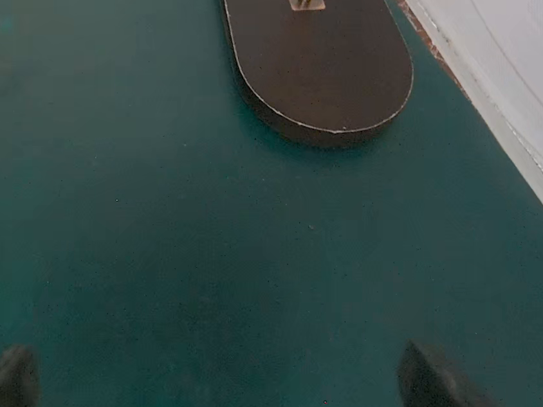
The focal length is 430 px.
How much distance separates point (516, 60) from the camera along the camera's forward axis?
0.342m

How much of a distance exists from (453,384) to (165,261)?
0.572ft

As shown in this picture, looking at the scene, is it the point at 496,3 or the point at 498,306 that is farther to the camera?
the point at 496,3

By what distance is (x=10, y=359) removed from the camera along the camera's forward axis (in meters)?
0.089

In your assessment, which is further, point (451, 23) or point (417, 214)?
point (451, 23)

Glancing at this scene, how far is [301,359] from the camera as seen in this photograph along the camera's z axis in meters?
0.238

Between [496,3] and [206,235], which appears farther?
[496,3]

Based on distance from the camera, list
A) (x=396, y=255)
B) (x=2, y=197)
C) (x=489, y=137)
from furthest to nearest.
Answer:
(x=489, y=137) > (x=396, y=255) > (x=2, y=197)

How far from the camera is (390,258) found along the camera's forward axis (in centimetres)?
27.2

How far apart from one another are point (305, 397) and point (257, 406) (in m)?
0.024

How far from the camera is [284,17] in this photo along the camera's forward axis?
0.998 ft

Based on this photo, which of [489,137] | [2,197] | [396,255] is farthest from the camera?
[489,137]

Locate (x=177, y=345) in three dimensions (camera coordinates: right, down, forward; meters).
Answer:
(-0.049, 0.065, 0.223)

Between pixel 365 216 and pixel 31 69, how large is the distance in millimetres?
233

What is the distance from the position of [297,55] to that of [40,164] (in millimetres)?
180

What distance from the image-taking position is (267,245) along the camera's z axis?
0.837 ft

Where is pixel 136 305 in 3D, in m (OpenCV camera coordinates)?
(-0.071, 0.048, 0.225)

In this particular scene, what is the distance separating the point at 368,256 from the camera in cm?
26.9

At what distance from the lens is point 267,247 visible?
0.255m

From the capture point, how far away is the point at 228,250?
248mm

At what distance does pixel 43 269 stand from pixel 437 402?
0.645ft

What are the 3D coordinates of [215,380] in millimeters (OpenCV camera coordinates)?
(-29, 78, 223)

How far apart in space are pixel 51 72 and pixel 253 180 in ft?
0.498
